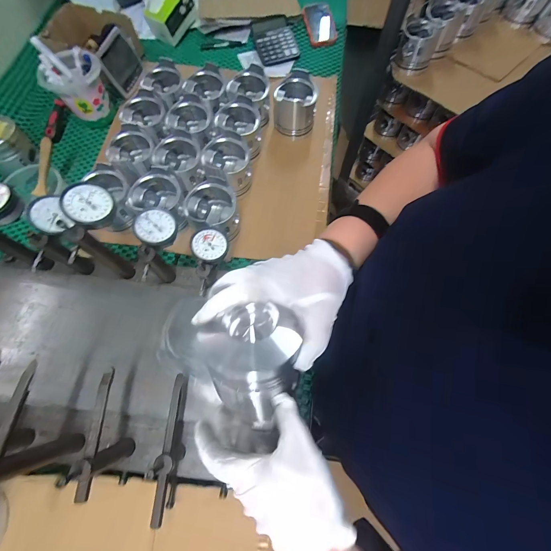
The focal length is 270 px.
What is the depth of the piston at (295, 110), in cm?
66.2
